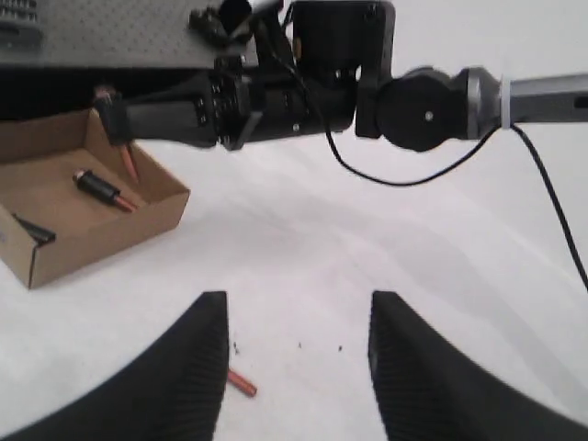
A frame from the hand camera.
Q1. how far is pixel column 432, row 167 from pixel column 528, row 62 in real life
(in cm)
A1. 22.6 centimetres

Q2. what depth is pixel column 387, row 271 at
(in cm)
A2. 54.0 centimetres

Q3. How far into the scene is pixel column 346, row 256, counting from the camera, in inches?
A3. 20.9 inches

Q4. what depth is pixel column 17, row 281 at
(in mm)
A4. 343 millimetres

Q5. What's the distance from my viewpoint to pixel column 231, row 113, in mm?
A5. 317 millimetres

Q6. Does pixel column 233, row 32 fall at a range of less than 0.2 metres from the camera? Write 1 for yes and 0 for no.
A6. 0

